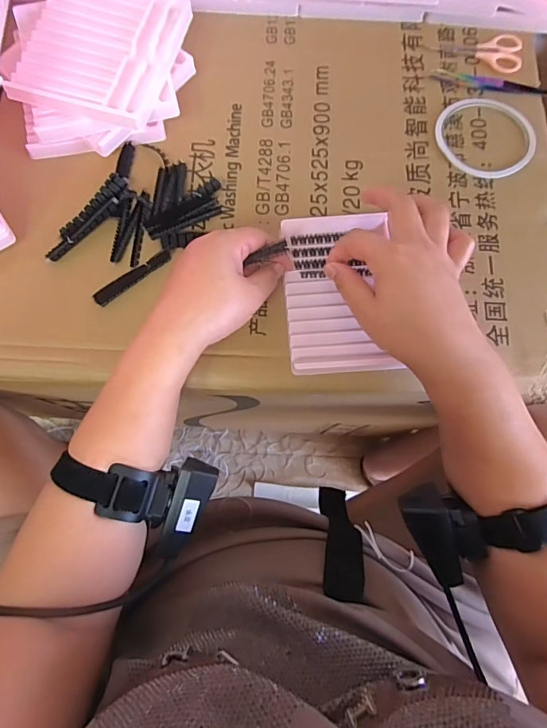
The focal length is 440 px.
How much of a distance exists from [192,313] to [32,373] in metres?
0.18

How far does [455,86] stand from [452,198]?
134 mm

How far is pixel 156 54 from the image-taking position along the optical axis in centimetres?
38.9

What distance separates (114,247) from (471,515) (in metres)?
0.36

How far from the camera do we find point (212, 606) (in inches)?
12.73

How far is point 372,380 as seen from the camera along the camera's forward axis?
39.3 cm

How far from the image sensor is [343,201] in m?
0.43

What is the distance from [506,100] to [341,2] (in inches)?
7.90

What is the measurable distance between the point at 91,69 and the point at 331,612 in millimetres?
487

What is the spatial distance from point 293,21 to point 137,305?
0.36 meters

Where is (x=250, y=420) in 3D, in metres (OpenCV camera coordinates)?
(-0.051, 0.112, 0.904)

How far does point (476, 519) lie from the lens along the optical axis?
1.063 ft

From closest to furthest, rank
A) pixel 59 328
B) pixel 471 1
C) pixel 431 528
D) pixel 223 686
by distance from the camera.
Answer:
1. pixel 223 686
2. pixel 431 528
3. pixel 59 328
4. pixel 471 1

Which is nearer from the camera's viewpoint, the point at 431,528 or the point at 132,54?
the point at 431,528

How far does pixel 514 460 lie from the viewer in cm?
31.1

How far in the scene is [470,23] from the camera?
47.8cm

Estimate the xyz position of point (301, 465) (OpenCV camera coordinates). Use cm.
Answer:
(5.2, 20.0, 89.9)

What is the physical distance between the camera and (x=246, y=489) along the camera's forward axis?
34.99 inches

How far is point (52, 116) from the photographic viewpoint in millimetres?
382

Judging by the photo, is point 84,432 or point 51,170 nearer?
point 84,432

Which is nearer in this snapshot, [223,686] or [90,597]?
[223,686]

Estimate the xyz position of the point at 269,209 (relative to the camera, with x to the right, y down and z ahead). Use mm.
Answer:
(-6, -150, 424)

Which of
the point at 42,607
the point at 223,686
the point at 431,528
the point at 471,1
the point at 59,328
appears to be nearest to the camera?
the point at 223,686
